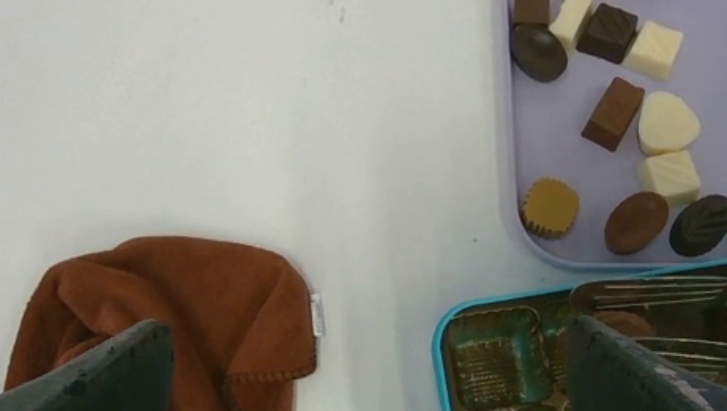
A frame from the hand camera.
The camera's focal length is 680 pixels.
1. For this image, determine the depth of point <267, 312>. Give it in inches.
Around 13.5 in.
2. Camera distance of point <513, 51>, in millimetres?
Around 386 mm.
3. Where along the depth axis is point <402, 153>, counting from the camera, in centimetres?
Around 38.7 cm.
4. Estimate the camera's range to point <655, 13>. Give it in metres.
Around 0.400 m.
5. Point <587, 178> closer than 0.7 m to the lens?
Yes.
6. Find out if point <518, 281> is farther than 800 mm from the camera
No.
